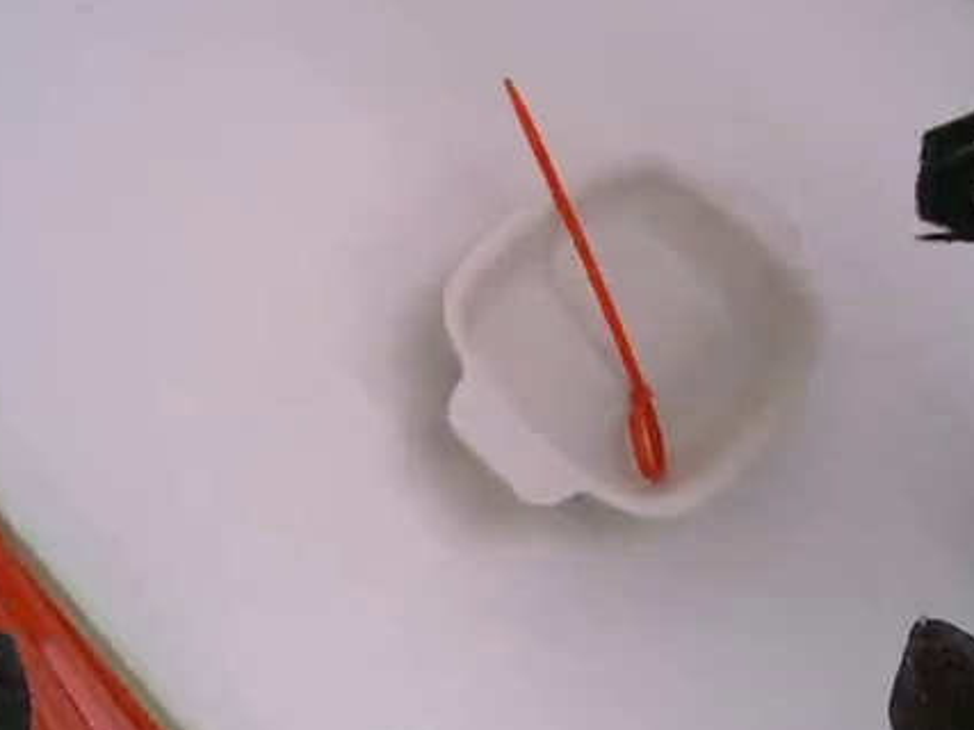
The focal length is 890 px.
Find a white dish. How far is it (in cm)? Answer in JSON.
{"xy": [717, 309], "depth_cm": 46.3}
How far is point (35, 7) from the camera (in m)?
0.429
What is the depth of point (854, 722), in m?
0.373
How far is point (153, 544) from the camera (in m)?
0.317
